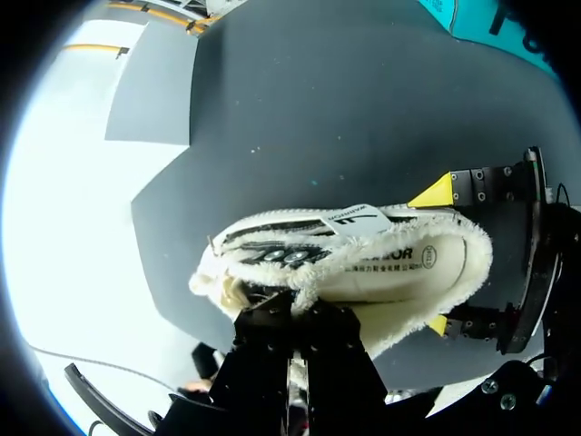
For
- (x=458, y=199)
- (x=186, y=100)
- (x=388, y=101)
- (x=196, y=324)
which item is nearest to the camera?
(x=458, y=199)

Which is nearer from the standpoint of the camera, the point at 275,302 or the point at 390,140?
the point at 275,302

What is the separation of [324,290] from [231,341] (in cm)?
24.5

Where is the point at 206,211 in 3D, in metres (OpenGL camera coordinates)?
(-0.120, 0.016, -0.240)

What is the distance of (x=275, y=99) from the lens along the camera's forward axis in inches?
6.78

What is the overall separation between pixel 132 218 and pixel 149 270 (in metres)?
0.165

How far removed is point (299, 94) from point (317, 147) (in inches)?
2.43

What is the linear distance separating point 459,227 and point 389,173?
7.0 centimetres

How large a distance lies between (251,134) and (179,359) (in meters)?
1.750

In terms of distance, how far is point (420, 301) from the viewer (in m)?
0.109

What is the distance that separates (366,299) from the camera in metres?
0.128

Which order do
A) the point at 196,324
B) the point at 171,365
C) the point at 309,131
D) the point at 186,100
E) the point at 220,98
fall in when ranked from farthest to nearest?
the point at 171,365
the point at 196,324
the point at 186,100
the point at 220,98
the point at 309,131

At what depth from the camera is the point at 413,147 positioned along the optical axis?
125 millimetres

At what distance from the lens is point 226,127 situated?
0.676ft

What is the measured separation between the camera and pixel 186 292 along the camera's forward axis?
0.309 meters

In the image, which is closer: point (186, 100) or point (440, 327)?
point (440, 327)

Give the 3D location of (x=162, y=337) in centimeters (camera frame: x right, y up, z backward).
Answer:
(-103.6, -88.7, -101.8)

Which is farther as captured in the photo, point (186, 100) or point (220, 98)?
point (186, 100)

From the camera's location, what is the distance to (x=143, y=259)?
41.3 cm

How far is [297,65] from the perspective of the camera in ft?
0.506

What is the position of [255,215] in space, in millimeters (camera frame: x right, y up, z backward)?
(-40, 7, -191)

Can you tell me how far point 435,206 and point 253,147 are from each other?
0.178 metres

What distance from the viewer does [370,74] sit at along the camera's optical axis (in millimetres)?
126
